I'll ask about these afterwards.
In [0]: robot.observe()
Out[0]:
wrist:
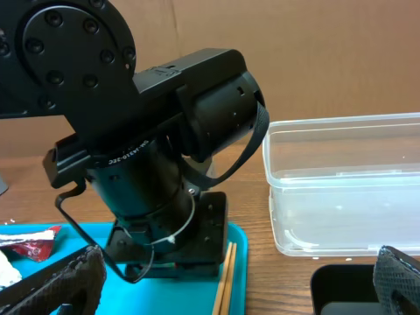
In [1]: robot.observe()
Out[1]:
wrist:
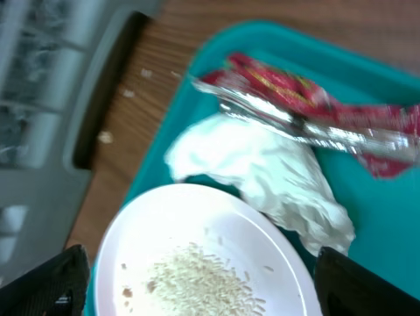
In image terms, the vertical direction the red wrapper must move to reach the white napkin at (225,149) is down.
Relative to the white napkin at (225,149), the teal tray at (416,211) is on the right in the image.
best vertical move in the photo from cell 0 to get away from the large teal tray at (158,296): up
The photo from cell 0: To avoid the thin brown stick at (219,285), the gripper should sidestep right.
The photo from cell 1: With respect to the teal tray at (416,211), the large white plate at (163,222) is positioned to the left in the frame.
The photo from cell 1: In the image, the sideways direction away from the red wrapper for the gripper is left.
